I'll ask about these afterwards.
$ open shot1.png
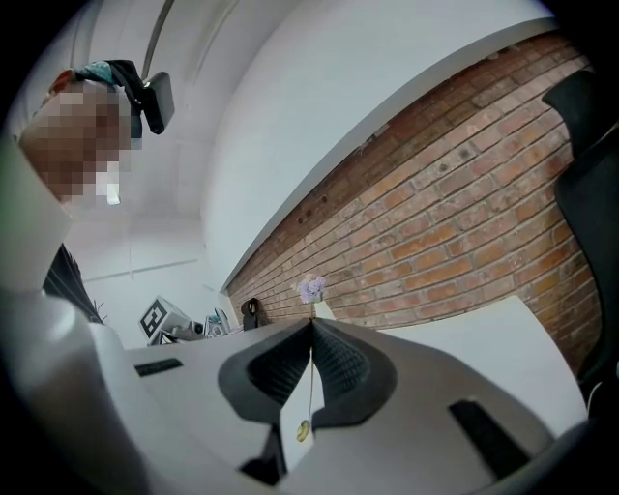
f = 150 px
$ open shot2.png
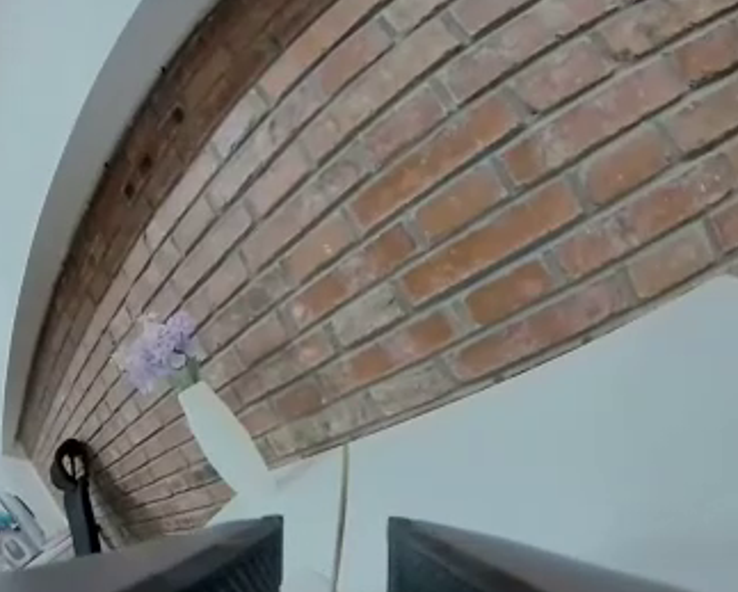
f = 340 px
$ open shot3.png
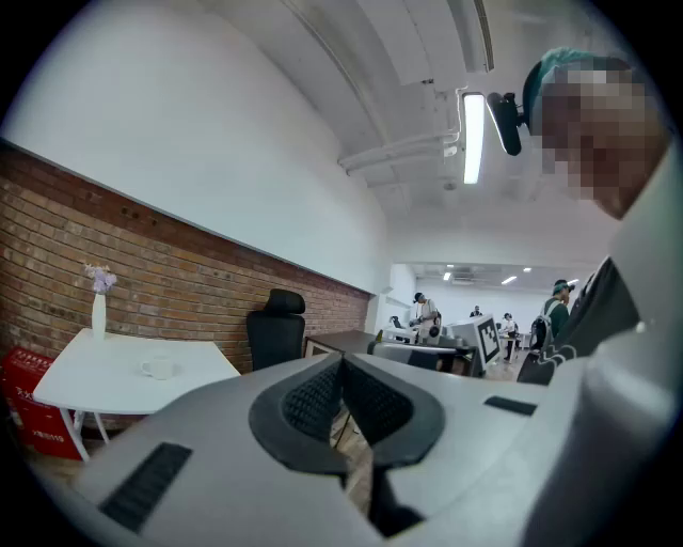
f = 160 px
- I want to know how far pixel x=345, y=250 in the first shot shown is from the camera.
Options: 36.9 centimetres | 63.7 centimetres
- 63.7 centimetres
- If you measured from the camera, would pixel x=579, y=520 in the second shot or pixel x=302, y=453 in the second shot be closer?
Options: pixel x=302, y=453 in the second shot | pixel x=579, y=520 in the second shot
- pixel x=579, y=520 in the second shot
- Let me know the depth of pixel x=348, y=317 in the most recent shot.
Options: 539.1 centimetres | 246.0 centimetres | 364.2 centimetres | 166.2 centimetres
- 246.0 centimetres
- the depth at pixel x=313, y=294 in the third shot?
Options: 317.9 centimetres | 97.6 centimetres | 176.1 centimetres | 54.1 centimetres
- 176.1 centimetres
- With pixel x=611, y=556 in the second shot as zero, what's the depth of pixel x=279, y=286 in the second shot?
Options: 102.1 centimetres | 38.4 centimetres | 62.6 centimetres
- 38.4 centimetres
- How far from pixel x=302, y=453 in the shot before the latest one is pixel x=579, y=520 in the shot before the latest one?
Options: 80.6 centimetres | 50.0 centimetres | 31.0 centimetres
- 50.0 centimetres
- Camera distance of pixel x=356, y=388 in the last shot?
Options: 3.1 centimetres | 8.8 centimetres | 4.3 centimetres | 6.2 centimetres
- 8.8 centimetres
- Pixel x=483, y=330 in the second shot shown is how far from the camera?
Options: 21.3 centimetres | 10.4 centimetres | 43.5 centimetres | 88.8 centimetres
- 43.5 centimetres
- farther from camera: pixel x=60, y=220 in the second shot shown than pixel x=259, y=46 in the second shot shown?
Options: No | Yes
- Yes
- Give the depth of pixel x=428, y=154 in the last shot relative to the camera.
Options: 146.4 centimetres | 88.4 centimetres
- 146.4 centimetres
